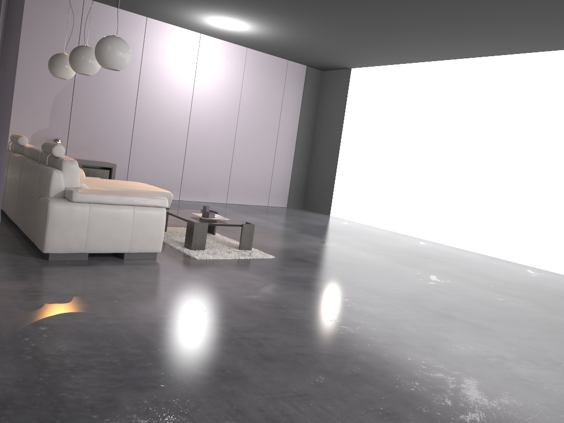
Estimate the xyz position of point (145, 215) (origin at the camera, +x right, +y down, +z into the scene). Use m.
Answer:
(-1.11, 0.23, 3.99)

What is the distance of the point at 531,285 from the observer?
535cm

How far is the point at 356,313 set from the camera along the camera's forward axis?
11.1 feet

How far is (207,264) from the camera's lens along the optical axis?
4.20 m

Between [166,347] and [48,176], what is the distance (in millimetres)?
2004

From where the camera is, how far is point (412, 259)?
5957mm

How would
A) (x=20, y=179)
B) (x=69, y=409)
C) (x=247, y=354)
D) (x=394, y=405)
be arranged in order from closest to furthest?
(x=69, y=409), (x=394, y=405), (x=247, y=354), (x=20, y=179)

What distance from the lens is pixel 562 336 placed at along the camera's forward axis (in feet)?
11.6

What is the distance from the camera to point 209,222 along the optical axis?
483 centimetres

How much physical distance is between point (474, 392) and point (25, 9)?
7401 mm

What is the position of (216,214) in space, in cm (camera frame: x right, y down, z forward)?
(-71, 29, 530)

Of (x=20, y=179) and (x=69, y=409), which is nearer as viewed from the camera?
(x=69, y=409)

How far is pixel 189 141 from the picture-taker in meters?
8.78

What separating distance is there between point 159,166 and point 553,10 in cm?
620

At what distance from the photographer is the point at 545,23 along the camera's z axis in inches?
226

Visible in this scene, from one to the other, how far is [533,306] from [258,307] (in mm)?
2679

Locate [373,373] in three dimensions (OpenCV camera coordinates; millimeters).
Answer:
(449, 918, 2403)

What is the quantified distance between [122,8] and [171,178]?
114 inches

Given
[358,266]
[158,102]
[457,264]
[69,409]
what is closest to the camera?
[69,409]

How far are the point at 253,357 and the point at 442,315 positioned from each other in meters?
1.82

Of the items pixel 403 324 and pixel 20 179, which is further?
pixel 20 179

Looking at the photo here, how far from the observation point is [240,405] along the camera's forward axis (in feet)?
6.31

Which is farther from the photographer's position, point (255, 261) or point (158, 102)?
point (158, 102)
